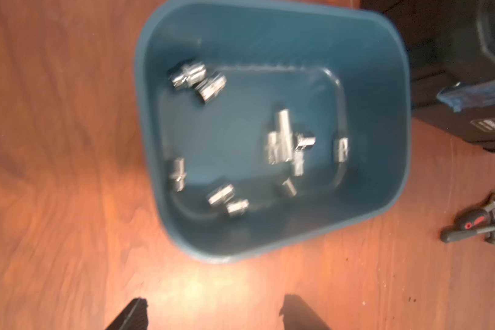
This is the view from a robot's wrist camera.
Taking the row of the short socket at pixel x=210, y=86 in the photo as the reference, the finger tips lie below it.
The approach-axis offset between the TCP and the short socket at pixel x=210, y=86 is 14cm.
